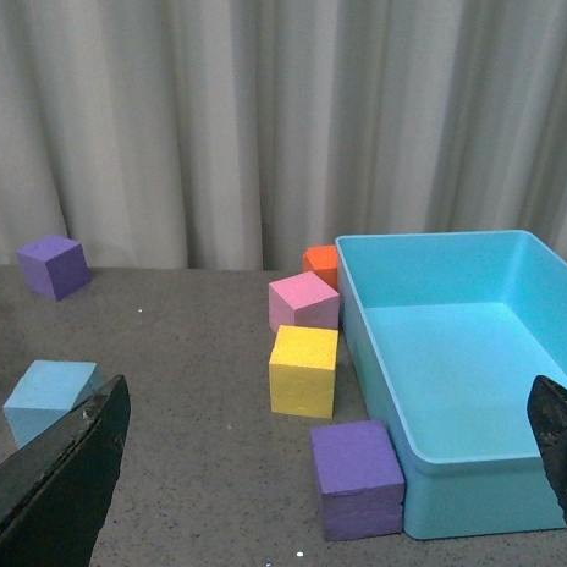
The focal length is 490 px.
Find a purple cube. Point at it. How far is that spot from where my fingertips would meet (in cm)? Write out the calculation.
Where the fingertips would meet: at (317, 388), depth ~ 10.0 cm
Purple cube: at (361, 486), depth ~ 33.4 cm
Ahead = object depth - fingertip depth = 33.4 - 10.0 = 23.4 cm
Right of the fingertips ~ 4.8 cm
Down from the fingertips ~ 12.0 cm
Total distance = sqrt(ahead**2 + right**2 + down**2) = sqrt(23.4**2 + 4.8**2 + 12.0**2) = 26.7 cm
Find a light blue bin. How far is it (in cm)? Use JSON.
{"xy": [456, 317], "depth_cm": 60.5}
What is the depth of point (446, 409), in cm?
47.1
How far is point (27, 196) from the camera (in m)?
0.669
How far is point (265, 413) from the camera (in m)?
0.471
